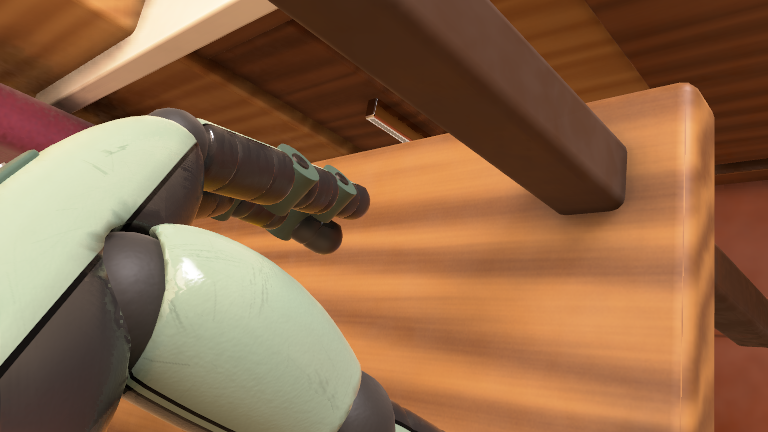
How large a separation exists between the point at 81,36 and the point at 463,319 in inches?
32.42

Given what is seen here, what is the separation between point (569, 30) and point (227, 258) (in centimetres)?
81.4

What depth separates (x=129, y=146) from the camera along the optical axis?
0.092 m

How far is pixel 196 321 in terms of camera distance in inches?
2.91

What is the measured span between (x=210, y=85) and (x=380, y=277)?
68.0 cm

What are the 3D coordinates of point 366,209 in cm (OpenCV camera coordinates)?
(-0.5, -0.2, 18.4)

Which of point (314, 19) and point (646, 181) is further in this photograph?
point (646, 181)

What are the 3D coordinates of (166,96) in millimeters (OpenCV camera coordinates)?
(-393, -216, 1090)

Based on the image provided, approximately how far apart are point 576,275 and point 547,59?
1.937 feet

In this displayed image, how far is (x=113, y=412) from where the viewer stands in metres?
0.069

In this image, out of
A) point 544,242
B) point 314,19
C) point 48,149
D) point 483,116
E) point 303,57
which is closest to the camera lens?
point 48,149

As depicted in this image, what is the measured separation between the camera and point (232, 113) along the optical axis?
3.647 ft

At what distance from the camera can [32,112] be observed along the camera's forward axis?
98.2 centimetres

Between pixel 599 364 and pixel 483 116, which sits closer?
pixel 483 116

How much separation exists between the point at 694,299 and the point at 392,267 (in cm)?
21.4

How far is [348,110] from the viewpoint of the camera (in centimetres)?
108.8

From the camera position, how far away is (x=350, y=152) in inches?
48.00

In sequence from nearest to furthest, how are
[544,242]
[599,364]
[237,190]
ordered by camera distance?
1. [237,190]
2. [599,364]
3. [544,242]

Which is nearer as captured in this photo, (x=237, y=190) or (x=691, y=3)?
(x=237, y=190)

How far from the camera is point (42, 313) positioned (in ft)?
0.200

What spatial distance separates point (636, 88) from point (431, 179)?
581mm

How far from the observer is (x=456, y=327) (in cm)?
40.5

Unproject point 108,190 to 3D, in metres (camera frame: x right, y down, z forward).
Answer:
(-0.037, -0.003, 0.081)
